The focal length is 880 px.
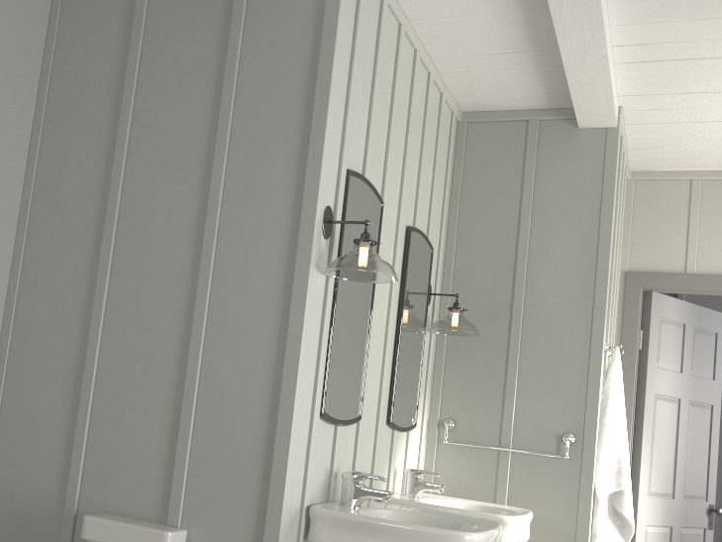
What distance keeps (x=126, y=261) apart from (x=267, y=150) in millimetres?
623

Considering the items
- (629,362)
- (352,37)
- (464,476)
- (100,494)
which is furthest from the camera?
(629,362)

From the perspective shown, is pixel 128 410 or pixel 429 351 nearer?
pixel 128 410

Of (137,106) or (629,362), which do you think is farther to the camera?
(629,362)

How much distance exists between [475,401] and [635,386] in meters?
1.25

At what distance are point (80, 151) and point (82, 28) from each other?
0.48m

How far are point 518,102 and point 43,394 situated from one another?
2648 mm

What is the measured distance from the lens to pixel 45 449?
290 cm

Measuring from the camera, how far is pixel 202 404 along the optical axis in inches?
108

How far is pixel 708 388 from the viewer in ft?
18.0

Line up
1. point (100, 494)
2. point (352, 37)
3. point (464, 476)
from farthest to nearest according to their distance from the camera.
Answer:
point (464, 476) → point (352, 37) → point (100, 494)

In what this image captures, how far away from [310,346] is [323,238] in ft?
1.16

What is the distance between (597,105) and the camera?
13.3ft

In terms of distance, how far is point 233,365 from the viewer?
9.01 feet

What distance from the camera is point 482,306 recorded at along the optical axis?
4.34 meters

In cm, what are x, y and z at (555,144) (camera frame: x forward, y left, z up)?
(439, -92, 61)

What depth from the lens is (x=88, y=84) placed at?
10.3ft

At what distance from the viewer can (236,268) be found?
2.81m

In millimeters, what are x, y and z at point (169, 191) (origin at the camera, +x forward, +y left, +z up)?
(2942, 649, 271)

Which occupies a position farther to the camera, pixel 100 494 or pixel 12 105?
pixel 12 105

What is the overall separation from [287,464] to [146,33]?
5.28 ft

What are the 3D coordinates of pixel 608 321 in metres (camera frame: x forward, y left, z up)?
(4.42, -1.19, -0.25)

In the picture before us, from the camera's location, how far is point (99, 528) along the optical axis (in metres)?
2.64
